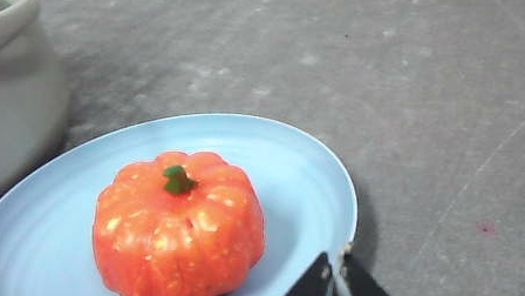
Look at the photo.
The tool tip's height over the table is 11 centimetres.
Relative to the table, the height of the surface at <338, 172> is 2 centimetres.
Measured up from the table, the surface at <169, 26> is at 0 centimetres.
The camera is 21 centimetres above the table.
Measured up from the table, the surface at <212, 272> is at 3 centimetres.
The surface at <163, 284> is 4 centimetres above the table.
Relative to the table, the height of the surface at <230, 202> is 5 centimetres.
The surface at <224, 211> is 5 centimetres above the table.
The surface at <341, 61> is 0 centimetres above the table.
